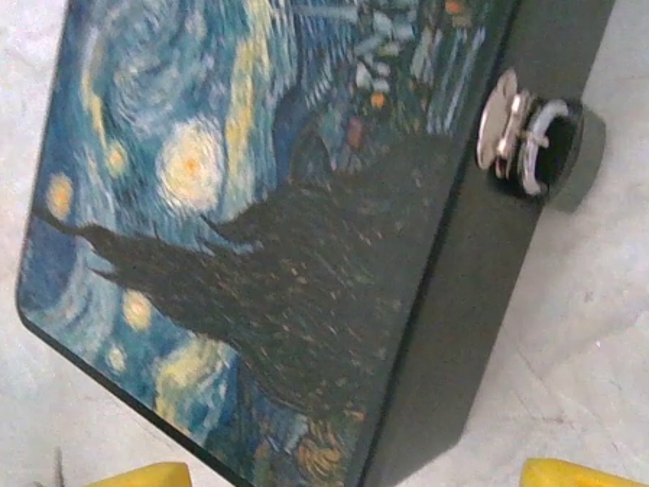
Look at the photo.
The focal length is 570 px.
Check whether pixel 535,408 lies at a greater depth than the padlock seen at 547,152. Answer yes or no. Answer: Yes
